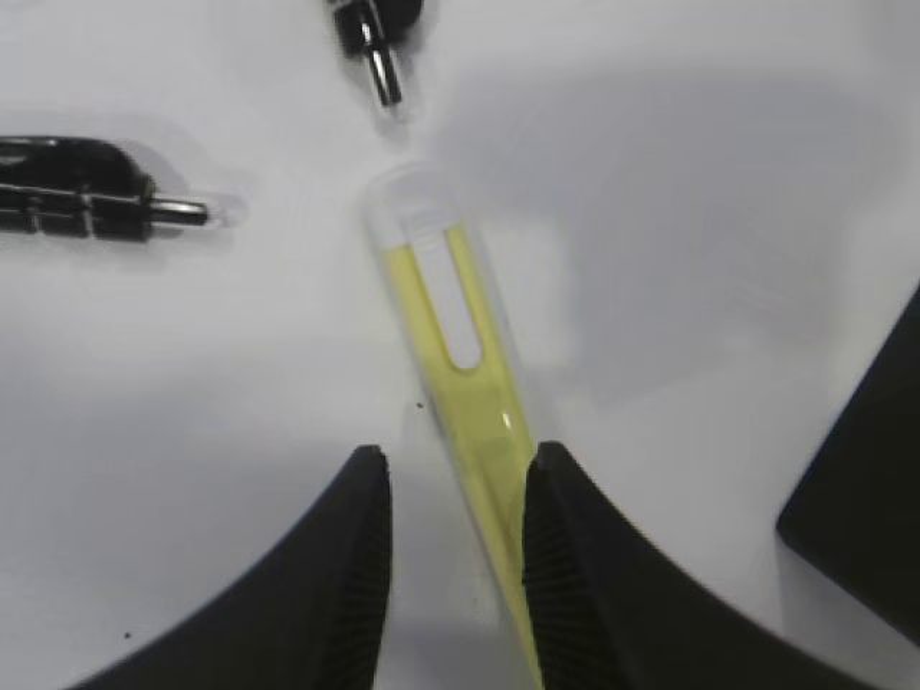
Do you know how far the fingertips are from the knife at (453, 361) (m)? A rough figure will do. Estimated at 0.02 m.
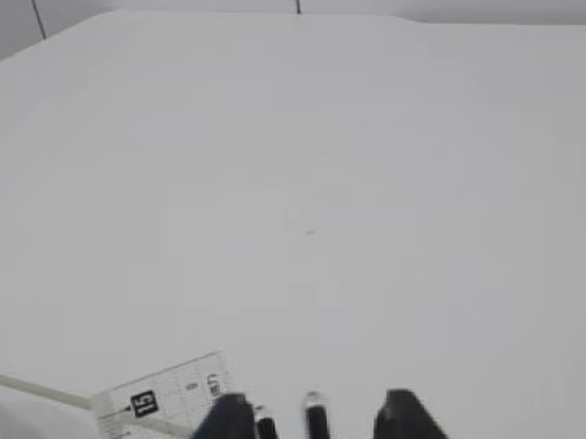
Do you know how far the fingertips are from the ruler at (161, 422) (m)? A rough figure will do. Estimated at 0.06 m.
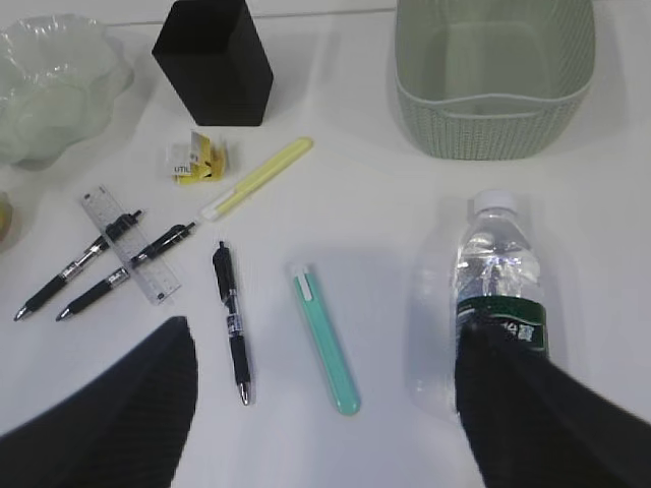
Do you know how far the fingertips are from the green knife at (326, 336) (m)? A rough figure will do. Estimated at 0.28 m.
